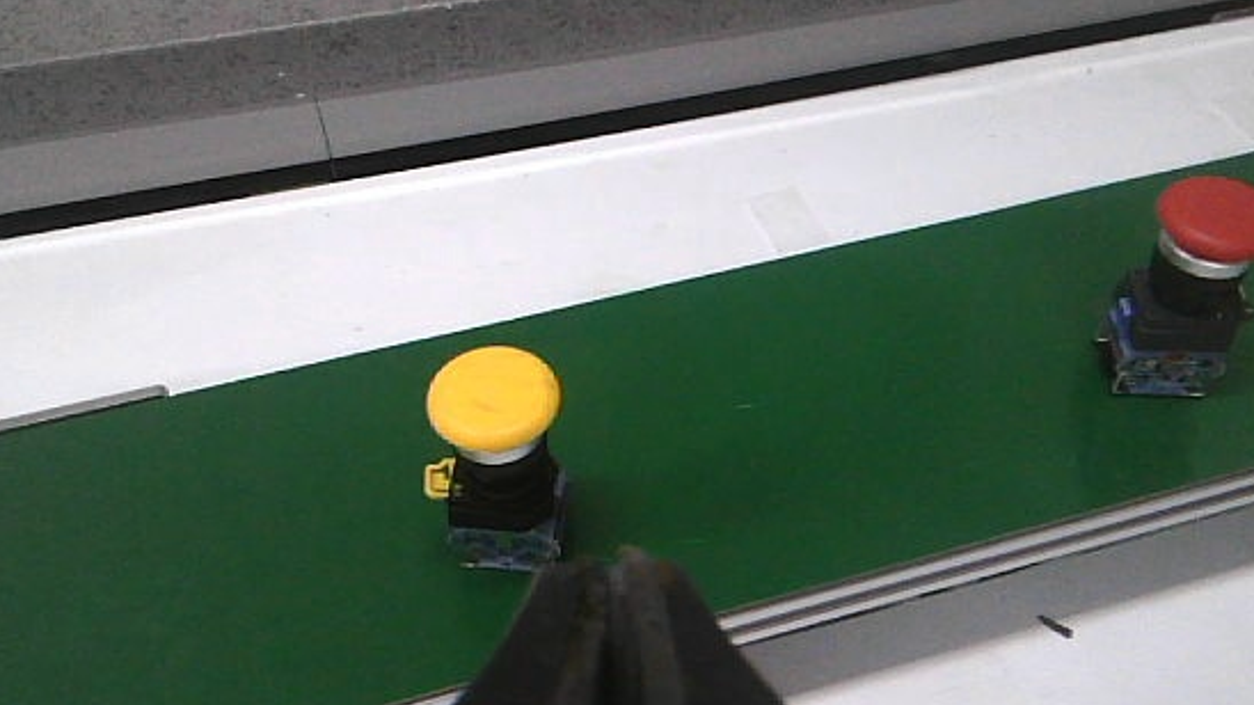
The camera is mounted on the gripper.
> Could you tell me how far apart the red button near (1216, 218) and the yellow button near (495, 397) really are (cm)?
Going straight from the red button near (1216, 218) to the yellow button near (495, 397) covers 24.0 centimeters.
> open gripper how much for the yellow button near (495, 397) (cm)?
Measured across, the yellow button near (495, 397) comes to 3.8 centimeters.
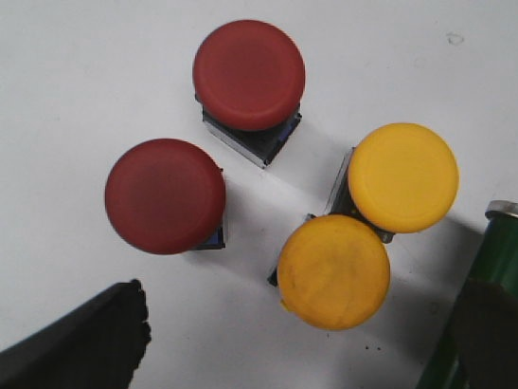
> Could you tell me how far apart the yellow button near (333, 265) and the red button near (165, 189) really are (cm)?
Going straight from the yellow button near (333, 265) to the red button near (165, 189) covers 6.0 centimeters.
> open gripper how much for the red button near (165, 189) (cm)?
Measured across, the red button near (165, 189) comes to 3.8 centimeters.
